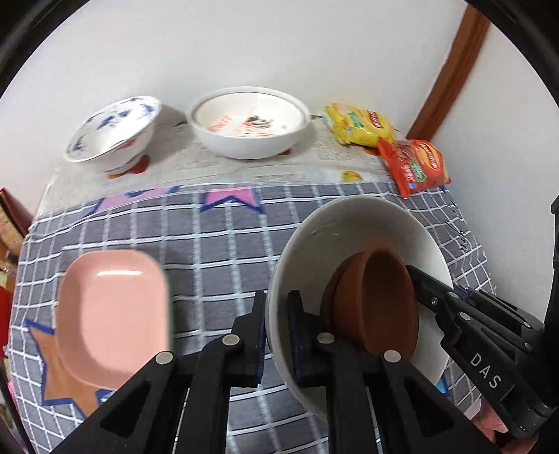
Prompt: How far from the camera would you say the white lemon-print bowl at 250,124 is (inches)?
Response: The depth is 14.6 inches.

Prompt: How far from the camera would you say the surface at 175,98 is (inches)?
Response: The depth is 13.2 inches.

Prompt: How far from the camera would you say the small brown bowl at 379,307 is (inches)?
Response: The depth is 4.5 inches.

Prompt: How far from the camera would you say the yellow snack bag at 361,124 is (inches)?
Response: The depth is 14.7 inches.

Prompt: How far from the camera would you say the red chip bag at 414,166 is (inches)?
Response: The depth is 13.0 inches.

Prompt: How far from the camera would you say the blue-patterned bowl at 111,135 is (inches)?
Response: The depth is 11.5 inches.

